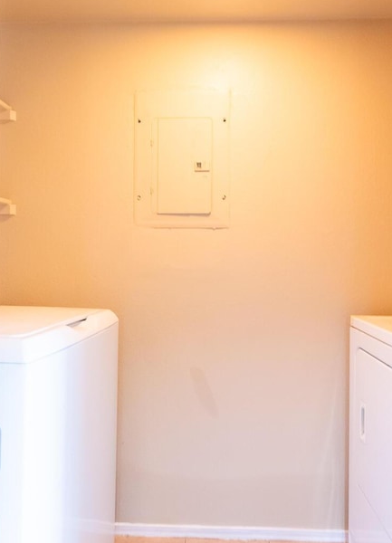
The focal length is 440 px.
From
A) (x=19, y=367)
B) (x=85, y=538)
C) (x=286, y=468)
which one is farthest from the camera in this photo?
(x=286, y=468)

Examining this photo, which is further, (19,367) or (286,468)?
(286,468)

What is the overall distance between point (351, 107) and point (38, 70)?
1350mm

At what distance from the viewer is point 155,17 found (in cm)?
194

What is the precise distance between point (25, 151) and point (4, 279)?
1.85ft

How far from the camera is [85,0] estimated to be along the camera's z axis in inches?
72.9

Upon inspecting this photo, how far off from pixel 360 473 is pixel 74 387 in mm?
1116

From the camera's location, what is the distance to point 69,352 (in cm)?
120

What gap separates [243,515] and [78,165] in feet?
5.50

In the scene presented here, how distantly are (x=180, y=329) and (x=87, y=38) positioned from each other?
4.30 ft

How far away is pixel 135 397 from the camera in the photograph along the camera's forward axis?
1890 millimetres

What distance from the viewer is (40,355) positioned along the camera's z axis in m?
1.00

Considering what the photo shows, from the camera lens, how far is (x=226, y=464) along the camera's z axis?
5.98 feet

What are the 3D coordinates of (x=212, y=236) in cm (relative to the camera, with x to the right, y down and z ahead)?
(7, -14, 190)

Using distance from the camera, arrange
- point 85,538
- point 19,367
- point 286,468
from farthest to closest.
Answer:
point 286,468
point 85,538
point 19,367

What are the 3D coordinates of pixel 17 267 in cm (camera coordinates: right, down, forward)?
(-78, -1, 198)

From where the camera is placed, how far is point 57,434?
3.60ft

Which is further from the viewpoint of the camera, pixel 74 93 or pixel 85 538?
pixel 74 93

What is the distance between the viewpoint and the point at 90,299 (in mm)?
1940

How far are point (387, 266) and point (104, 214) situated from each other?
124 centimetres

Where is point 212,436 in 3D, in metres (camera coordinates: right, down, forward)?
(0.07, 0.72, 1.84)

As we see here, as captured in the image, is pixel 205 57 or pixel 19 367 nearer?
pixel 19 367

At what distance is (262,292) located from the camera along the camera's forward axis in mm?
1869
